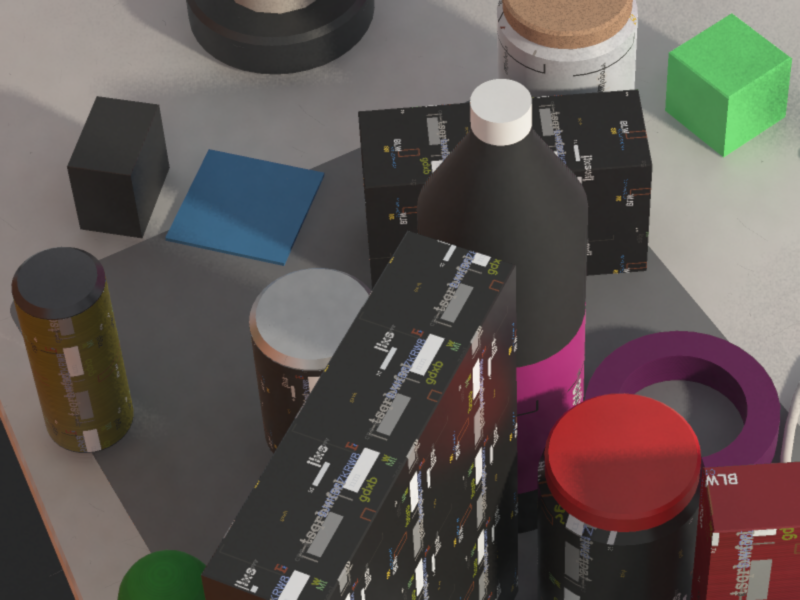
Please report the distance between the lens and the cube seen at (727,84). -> roughly 1.54 metres
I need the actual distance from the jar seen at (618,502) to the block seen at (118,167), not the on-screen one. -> roughly 0.44 metres
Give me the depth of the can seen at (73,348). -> roughly 1.37 metres
